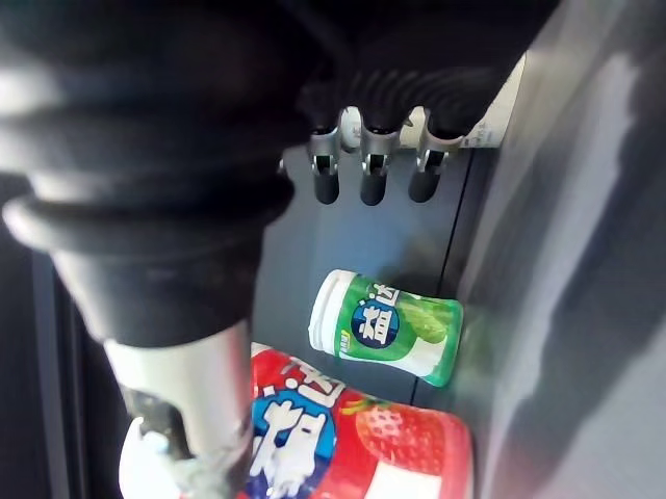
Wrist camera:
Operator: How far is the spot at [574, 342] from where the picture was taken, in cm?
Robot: About 6.5 cm
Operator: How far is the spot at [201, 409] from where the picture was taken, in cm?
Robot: About 7.4 cm
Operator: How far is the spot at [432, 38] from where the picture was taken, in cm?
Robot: About 5.9 cm
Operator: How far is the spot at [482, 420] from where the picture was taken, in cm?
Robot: About 12.1 cm
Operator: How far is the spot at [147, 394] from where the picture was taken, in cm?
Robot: About 7.0 cm
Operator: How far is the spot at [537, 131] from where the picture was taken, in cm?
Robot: About 12.3 cm
